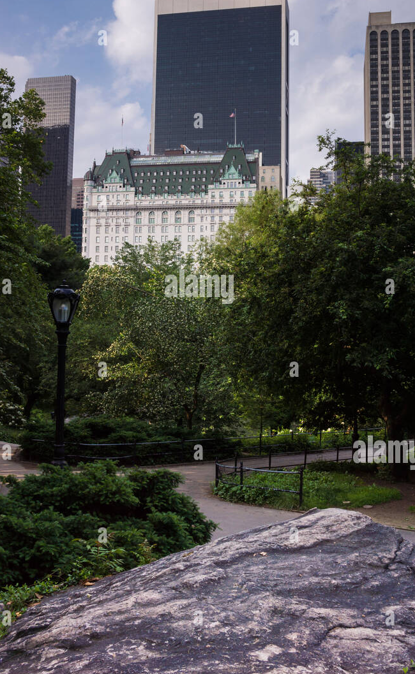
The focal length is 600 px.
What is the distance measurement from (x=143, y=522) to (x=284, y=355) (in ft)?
33.6

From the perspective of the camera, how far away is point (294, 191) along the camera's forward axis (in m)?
20.3

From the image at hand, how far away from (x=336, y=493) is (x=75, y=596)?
9.90 metres

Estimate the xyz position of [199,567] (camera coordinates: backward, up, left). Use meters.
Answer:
(-4.76, -1.80, 0.06)

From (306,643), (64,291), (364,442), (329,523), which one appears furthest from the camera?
(364,442)

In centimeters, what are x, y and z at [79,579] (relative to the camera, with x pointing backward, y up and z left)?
(-557, -223, 118)

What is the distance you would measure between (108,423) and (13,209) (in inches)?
293

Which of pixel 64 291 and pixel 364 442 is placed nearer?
pixel 64 291

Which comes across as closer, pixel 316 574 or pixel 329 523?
pixel 316 574

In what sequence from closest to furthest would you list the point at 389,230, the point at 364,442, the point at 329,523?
the point at 329,523 < the point at 389,230 < the point at 364,442

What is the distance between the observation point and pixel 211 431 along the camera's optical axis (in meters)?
21.9

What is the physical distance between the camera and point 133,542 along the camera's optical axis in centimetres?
625

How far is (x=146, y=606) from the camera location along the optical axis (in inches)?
159

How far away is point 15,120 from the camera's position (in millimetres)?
22800

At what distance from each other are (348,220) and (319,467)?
7120mm

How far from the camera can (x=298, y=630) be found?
3630 millimetres

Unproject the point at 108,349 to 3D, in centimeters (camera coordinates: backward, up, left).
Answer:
(-2501, -53, 415)

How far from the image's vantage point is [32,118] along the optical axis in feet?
79.2

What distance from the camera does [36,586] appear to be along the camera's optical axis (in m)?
5.30

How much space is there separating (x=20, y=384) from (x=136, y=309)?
28.9ft

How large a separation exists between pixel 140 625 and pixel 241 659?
0.75 m

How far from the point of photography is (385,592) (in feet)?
14.1

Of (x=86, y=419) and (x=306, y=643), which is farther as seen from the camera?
(x=86, y=419)
